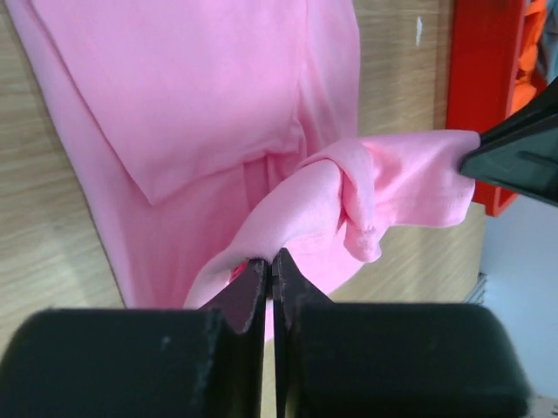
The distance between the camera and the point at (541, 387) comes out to 77.8 centimeters.
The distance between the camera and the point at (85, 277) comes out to 19.6 centimeters.
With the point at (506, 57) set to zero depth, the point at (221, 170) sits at -14.9 centimeters.
